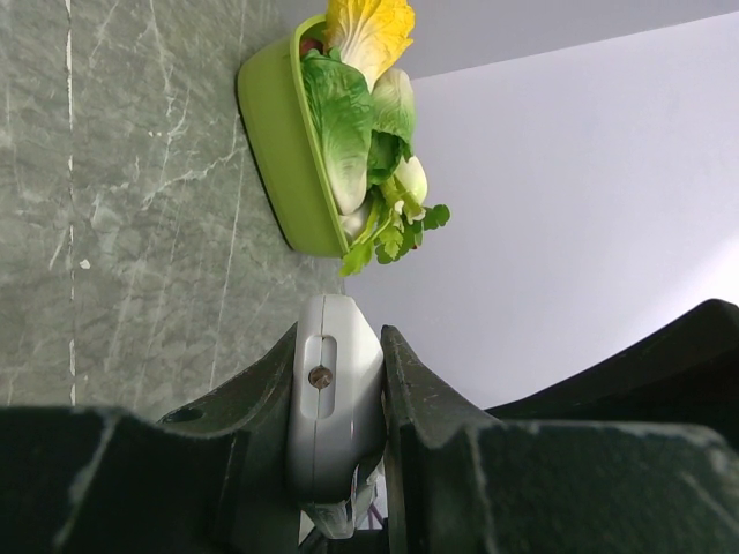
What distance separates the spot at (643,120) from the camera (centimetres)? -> 78.9 cm
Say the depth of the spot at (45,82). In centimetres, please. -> 23.8 cm
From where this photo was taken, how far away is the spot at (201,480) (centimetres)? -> 5.3 cm
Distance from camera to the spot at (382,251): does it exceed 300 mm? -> yep
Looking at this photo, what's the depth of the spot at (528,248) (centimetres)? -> 80.3 cm
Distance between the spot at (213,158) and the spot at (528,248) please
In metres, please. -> 0.585 m
